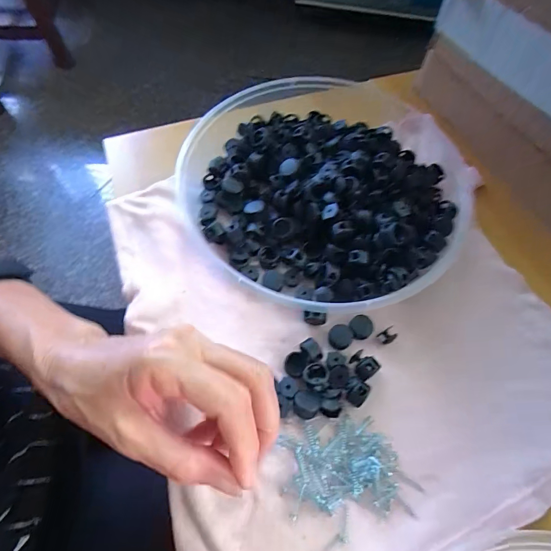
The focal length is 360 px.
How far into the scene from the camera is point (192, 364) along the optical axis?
175mm

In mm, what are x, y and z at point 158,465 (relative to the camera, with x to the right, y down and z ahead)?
(-56, 92, 173)

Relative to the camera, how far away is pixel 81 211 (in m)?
0.943

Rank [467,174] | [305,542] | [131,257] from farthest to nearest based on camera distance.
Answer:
1. [467,174]
2. [131,257]
3. [305,542]

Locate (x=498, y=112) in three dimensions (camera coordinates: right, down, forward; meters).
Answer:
(0.204, -0.149, 0.328)

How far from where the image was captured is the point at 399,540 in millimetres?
211

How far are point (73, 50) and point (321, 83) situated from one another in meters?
1.201

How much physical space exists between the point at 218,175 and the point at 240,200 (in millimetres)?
33

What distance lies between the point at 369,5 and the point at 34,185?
3.779ft

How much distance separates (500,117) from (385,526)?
345mm

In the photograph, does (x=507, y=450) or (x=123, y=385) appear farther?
(x=507, y=450)

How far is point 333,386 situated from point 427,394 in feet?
0.229

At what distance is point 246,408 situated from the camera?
173 millimetres

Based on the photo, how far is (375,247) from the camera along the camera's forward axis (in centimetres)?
26.3

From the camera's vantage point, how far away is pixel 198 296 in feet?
0.919

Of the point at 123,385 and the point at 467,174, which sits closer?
the point at 123,385

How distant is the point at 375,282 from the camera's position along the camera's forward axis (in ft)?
0.846

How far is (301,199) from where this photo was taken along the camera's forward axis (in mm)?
289

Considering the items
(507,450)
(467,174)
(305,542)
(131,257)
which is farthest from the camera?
(467,174)

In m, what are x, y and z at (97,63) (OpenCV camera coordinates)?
(-0.573, -0.682, 1.158)

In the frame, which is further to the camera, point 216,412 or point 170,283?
point 170,283

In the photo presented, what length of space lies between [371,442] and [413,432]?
0.034 meters

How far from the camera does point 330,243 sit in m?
0.275
